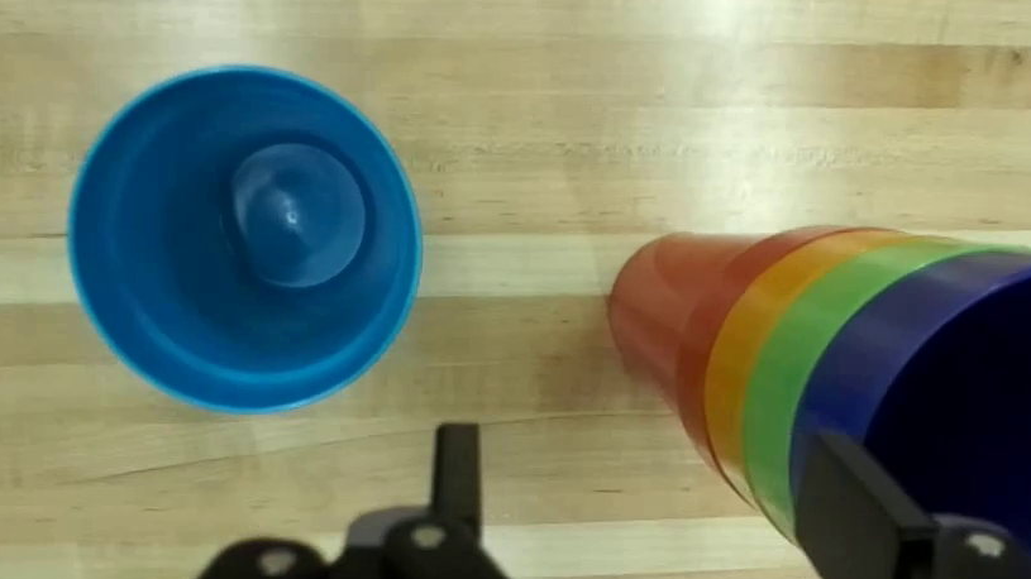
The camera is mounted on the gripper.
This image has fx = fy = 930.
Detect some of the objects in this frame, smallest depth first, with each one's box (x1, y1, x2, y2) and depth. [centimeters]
- green cup: [743, 238, 1022, 539]; 21.3 cm
- orange cup: [703, 229, 904, 504]; 23.7 cm
- red cup: [672, 226, 856, 482]; 26.4 cm
- red cup: [607, 234, 758, 411]; 32.6 cm
- dark blue cup: [68, 66, 421, 412]; 37.6 cm

